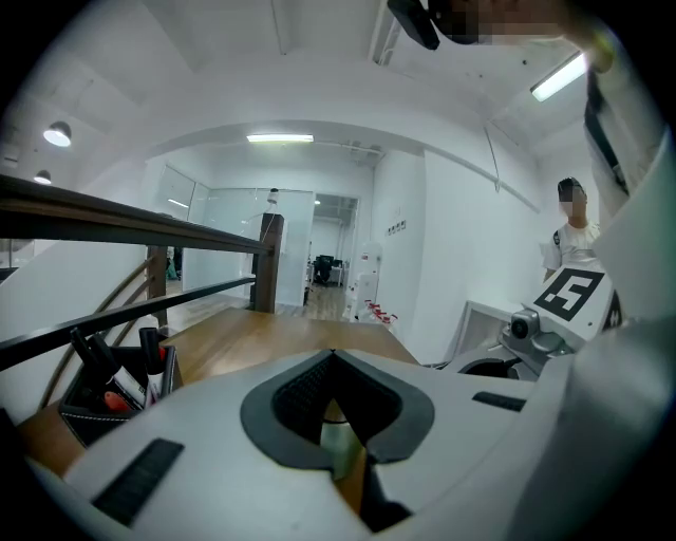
Next: pixel 457,181 or pixel 317,172, which is closer to the camera?
A: pixel 317,172
B: pixel 457,181
B
Which sits in front relative to the camera, pixel 243,145 or pixel 417,230?
A: pixel 243,145
B: pixel 417,230
B
Would you say pixel 283,185 sits under 4.3 m away from the camera?
A: Yes
B: No
A
Quick one: depth of pixel 292,151?
A: 3.0 m
B: 10.5 m
C: 5.6 m
D: 19.6 m
A
Along the viewing direction, how far away is pixel 305,229?
A: 1.6 m
B: 3.3 m
B
Pixel 417,230 and pixel 305,229: distance?
A: 1.2 m
B: 0.6 m
C: 2.4 m
D: 4.6 m
C
